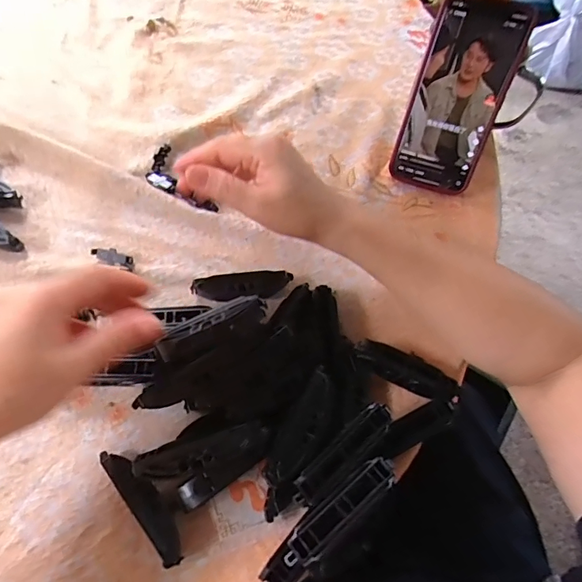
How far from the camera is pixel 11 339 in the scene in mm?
203

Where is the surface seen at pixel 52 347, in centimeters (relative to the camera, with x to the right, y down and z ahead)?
(-11.8, 2.8, 21.3)

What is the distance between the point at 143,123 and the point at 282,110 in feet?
0.470

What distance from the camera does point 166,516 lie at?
0.894ft

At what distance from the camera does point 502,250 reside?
1342mm

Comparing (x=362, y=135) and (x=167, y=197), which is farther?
(x=362, y=135)

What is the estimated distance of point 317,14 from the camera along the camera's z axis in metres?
0.534

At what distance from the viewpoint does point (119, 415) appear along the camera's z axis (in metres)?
0.311

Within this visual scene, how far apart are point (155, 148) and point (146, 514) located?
314 mm

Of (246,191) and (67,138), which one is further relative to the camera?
(67,138)

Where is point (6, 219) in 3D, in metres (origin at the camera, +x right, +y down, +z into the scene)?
(-0.249, -0.062, 0.375)

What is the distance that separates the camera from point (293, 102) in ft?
1.518

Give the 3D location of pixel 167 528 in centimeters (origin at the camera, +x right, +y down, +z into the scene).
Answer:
(-7.5, 14.4, 26.9)

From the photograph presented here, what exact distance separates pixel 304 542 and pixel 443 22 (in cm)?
39.5

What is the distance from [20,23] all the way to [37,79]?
104 mm

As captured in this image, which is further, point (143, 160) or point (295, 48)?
point (295, 48)

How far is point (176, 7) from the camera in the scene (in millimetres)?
528

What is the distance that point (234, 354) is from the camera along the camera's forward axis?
0.288 meters

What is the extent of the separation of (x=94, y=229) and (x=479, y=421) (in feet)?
1.575

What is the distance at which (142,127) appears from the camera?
0.429 meters

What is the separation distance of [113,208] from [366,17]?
15.15 inches

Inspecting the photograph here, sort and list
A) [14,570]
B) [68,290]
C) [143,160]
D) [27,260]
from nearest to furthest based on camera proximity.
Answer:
[68,290] → [14,570] → [27,260] → [143,160]

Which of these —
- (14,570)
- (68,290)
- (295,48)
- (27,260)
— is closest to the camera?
(68,290)
